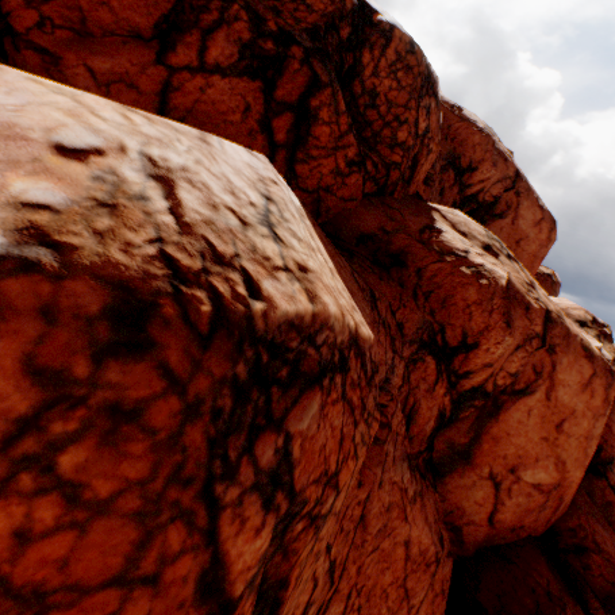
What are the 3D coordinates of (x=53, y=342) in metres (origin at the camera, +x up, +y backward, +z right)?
(-0.25, -3.40, -1.95)

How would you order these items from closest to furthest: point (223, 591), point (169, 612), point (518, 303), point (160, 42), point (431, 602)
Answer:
point (169, 612) < point (223, 591) < point (160, 42) < point (431, 602) < point (518, 303)

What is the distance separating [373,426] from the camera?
8270 millimetres

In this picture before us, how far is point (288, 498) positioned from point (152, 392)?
7.73 ft

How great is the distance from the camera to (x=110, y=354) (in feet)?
11.7

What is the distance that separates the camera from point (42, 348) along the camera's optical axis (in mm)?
3384

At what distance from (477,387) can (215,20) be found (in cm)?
1415

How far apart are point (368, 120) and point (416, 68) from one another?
278 cm

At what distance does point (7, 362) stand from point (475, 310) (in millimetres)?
13546

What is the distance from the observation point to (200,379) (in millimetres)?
4022

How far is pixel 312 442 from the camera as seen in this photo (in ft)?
18.9

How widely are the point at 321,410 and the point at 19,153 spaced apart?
14.8 feet

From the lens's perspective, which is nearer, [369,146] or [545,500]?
[369,146]

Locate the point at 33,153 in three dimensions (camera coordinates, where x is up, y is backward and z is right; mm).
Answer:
(1524, -4150, -2686)

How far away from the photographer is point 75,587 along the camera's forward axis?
12.3ft

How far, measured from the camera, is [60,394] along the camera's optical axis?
11.4 ft

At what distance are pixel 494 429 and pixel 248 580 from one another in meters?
15.8

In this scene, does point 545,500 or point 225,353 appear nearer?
point 225,353

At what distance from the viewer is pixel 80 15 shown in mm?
10441

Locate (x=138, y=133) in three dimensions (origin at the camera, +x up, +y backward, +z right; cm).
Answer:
(230, -548, -220)

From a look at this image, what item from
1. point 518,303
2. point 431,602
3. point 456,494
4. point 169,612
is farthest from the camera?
point 456,494

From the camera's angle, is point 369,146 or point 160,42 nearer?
point 160,42

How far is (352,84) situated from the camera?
14370 mm
